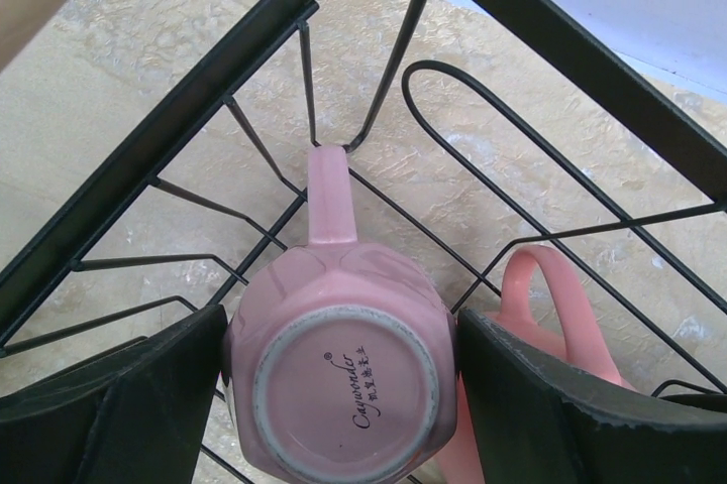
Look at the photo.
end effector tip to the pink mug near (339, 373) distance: 0.045 m
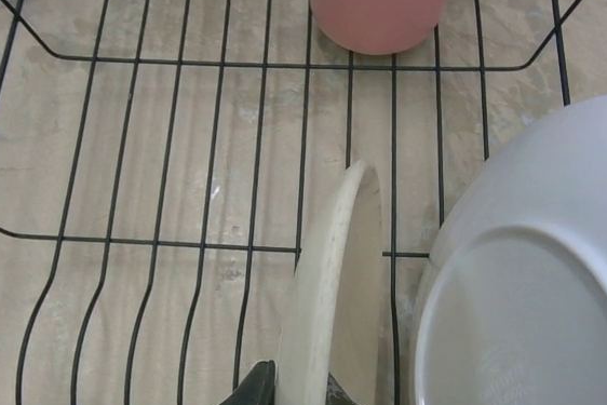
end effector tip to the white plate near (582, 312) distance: 0.084 m
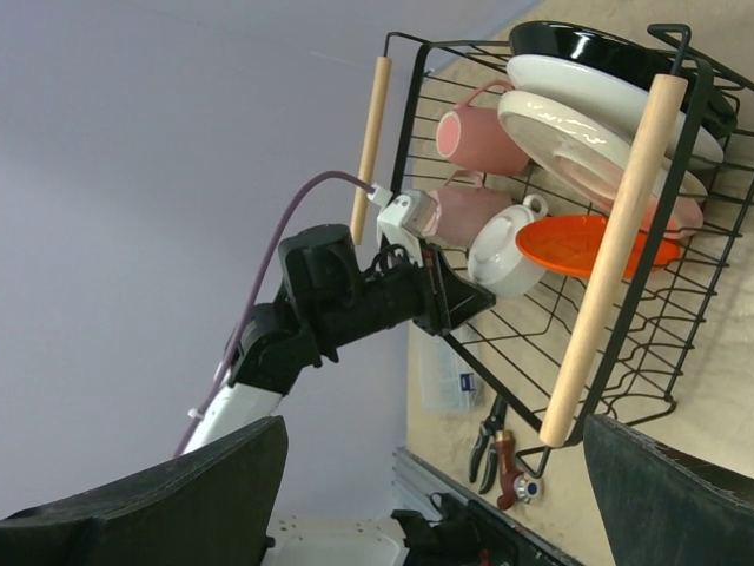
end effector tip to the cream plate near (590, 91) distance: 0.301 m
